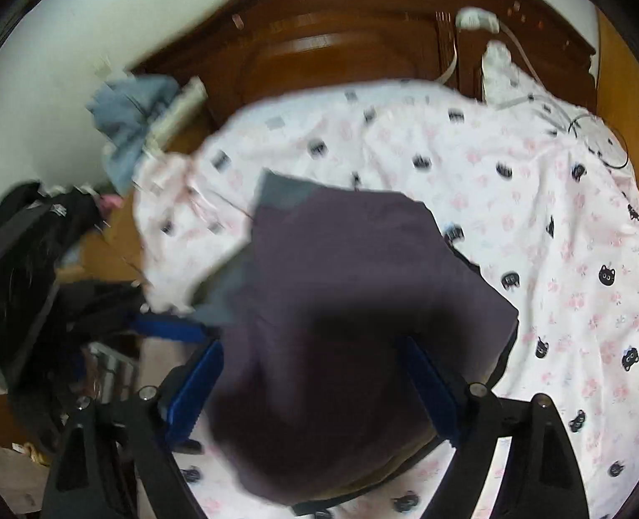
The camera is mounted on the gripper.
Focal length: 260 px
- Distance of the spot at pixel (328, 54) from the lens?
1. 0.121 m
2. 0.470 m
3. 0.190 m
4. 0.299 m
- 2.
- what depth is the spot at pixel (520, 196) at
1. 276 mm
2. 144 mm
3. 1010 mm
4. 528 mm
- 1.
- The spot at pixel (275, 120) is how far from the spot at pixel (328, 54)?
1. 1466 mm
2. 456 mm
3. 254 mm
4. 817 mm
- 3.
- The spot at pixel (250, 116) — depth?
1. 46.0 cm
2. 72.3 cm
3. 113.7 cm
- 1.
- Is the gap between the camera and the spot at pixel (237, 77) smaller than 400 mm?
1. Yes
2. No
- 2.
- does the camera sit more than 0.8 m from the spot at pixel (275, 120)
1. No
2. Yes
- 1.
